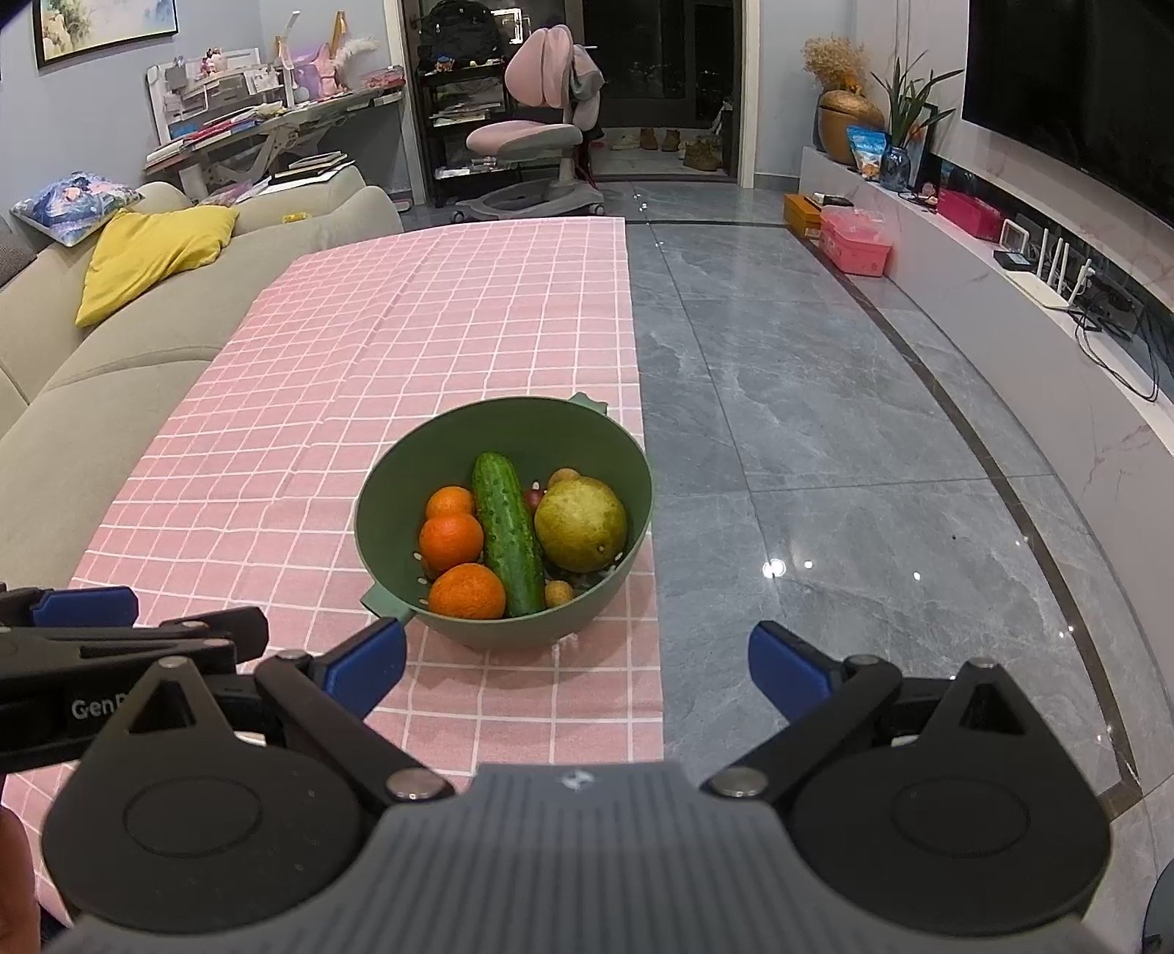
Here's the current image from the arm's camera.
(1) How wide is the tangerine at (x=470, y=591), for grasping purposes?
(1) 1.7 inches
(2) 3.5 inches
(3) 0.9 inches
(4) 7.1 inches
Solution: 1
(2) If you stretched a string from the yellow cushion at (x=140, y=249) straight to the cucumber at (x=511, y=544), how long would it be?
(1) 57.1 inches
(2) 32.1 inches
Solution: 1
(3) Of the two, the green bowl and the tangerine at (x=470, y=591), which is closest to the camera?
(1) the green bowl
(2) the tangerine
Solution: 2
